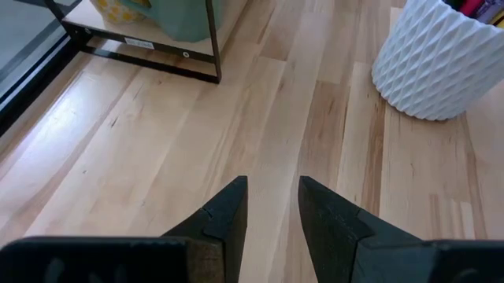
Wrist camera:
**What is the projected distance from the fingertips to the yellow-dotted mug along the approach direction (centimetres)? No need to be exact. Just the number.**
23

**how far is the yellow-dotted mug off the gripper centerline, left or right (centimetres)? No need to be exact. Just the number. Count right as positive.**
-17

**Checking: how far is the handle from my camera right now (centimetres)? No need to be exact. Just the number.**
27

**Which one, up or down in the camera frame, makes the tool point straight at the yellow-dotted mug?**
up

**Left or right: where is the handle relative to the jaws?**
left

